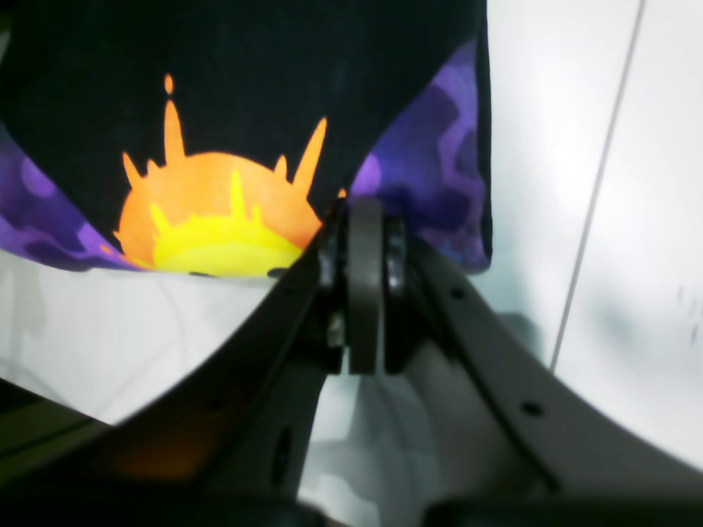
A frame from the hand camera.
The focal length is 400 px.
the counter near column 593, row 183 camera range	12.6cm
the surface at column 591, row 353 observed depth	13.1cm
the surface at column 605, row 146 distance from lens	12.4cm
true distance the surface at column 605, row 146 to the counter near column 593, row 183	1.2cm
farther target (the surface at column 64, row 348, the surface at column 456, row 55)	the surface at column 64, row 348
the surface at column 618, row 232 camera depth	12.5cm
more distant: the surface at column 622, row 490 or the surface at column 179, row 340	the surface at column 179, row 340
